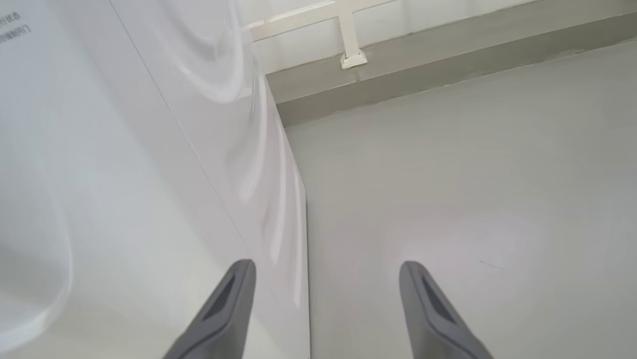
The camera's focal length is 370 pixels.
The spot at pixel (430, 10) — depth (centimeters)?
109.6

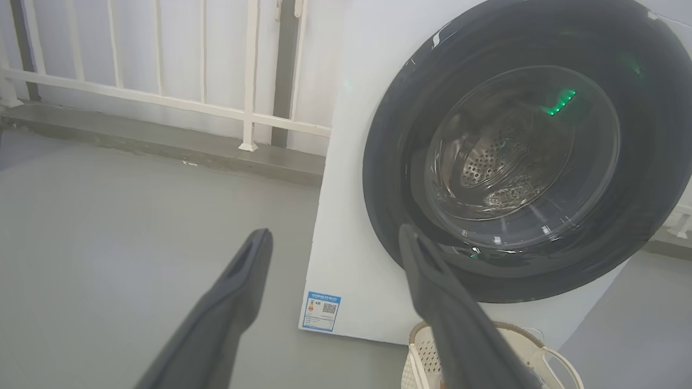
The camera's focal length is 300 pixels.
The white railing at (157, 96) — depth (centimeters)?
117.0

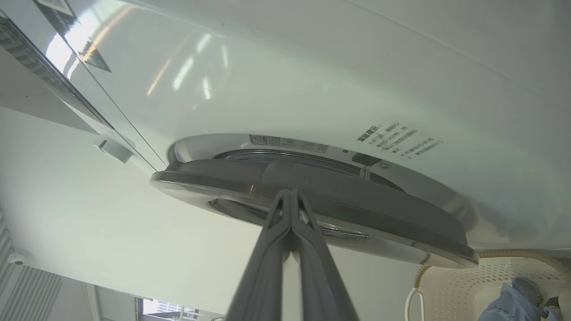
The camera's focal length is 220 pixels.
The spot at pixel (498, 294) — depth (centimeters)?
41.6

